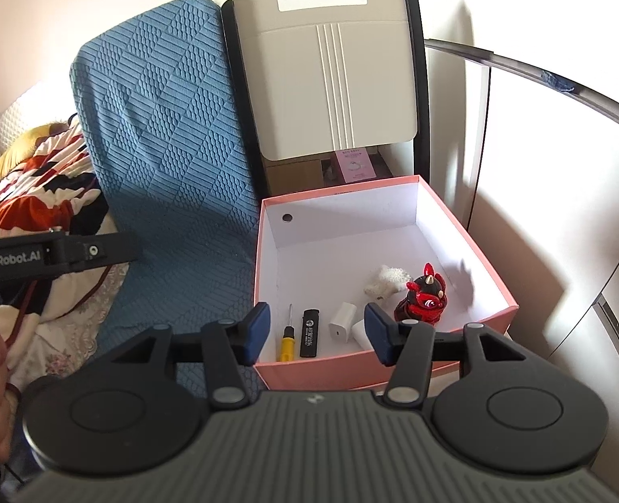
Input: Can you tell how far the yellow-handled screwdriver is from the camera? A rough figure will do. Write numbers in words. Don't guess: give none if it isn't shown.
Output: Forty-two centimetres
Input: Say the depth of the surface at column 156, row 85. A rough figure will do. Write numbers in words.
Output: Forty-three centimetres
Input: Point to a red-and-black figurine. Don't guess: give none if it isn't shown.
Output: column 423, row 297
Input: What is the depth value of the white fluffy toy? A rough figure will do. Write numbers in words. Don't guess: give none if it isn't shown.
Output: Forty-three centimetres
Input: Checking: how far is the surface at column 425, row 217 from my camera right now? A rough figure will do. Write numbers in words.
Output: Fifty-five centimetres
